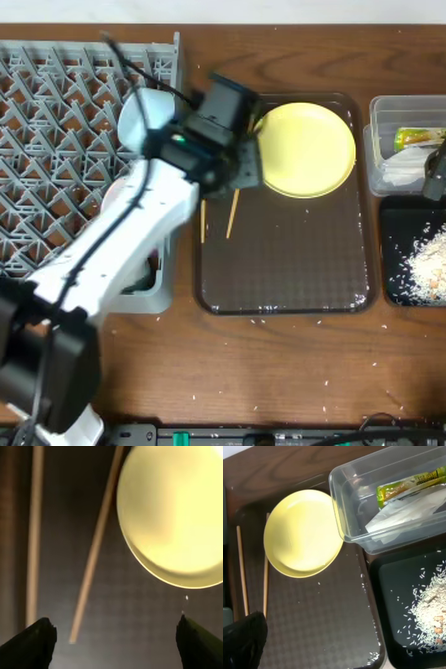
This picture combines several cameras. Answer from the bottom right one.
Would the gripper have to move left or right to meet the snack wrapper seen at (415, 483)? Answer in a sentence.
Horizontally, the snack wrapper seen at (415, 483) is offset from the gripper to the right.
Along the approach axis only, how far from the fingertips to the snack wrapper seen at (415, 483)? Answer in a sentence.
Projected onto the approach axis, the distance from the fingertips to the snack wrapper seen at (415, 483) comes to 0.314 meters.
